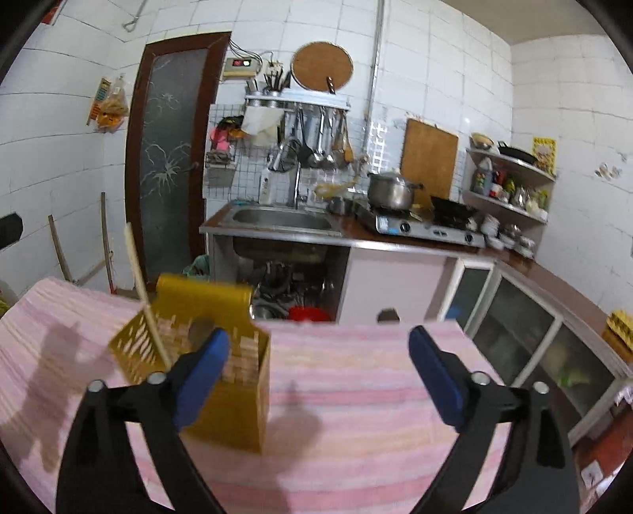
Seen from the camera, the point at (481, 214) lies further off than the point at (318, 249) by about 48.8 cm.
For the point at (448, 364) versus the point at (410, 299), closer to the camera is the point at (448, 364).
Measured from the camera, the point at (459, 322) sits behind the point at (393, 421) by 102.9 cm.
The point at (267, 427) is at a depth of 23.3 cm.
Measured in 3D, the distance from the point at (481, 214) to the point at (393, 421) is 183.8 cm.
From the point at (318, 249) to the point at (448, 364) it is 99.7 cm.
